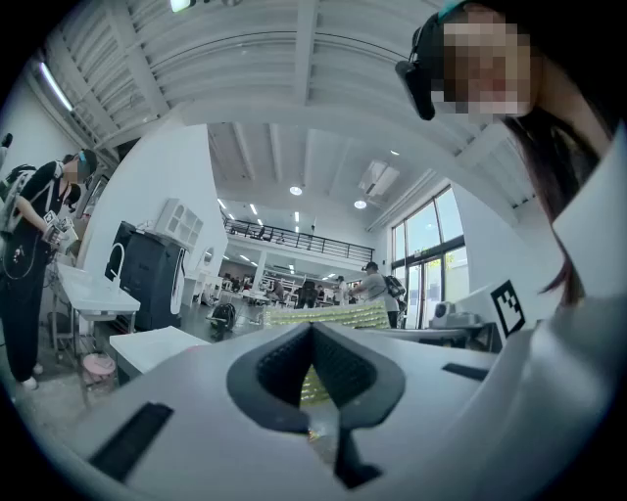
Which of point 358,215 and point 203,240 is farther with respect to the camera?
point 358,215

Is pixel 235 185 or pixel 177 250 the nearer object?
pixel 177 250

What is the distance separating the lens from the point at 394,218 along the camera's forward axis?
5463 millimetres

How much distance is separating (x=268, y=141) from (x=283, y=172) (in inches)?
66.86

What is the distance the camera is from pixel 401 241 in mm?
5257

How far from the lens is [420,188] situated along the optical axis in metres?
3.869

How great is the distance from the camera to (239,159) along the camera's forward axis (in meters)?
5.707

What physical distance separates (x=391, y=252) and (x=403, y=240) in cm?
74.5

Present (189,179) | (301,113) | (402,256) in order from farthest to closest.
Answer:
(402,256) → (189,179) → (301,113)

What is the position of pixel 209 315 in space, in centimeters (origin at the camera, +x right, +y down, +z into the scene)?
(-189.0, 122.6, 228.6)

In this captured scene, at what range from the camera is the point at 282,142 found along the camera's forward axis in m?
5.024

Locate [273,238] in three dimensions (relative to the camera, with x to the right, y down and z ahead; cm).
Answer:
(-176.9, -55.5, 688.0)

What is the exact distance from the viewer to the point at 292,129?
14.639 ft

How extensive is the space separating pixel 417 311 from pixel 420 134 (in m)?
4.499

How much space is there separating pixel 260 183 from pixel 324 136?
4.002m

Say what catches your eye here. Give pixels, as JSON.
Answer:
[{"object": "mesh", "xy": [312, 383]}]

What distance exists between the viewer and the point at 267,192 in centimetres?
693.2

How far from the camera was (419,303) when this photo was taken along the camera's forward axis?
3655mm
